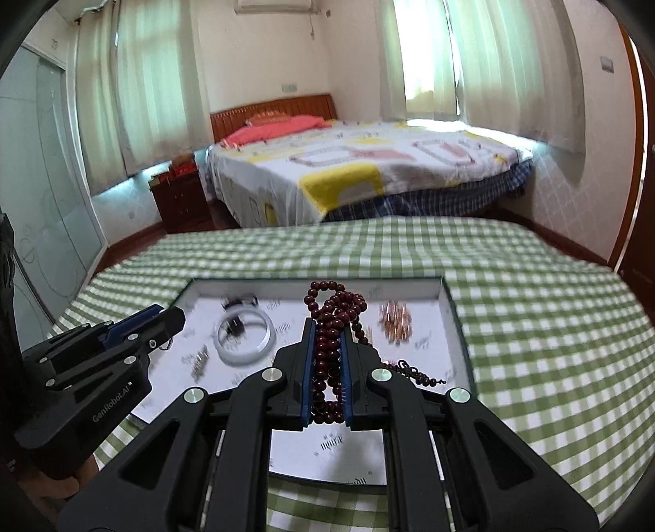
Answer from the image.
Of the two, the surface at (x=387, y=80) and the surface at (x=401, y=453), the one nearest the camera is the surface at (x=401, y=453).
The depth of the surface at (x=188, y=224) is 198 cm.
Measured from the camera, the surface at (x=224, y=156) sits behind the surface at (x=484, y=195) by 50 cm.
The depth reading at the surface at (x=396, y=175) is 63 cm.
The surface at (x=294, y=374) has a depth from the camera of 8 cm.
